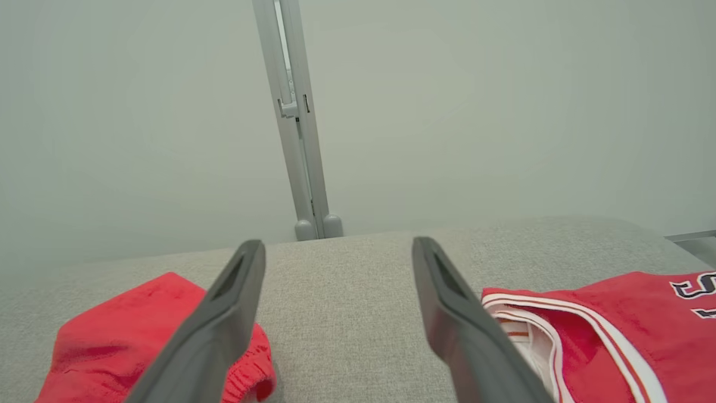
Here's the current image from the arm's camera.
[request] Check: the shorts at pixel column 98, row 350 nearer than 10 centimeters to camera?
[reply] no
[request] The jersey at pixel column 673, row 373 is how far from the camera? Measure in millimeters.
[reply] 223 millimeters
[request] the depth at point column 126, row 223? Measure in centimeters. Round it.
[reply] 76 centimeters
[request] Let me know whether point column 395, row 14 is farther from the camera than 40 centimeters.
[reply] yes
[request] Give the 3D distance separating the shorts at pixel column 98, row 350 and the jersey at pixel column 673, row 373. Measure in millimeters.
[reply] 361 millimeters
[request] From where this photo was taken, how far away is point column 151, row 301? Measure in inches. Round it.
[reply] 11 inches
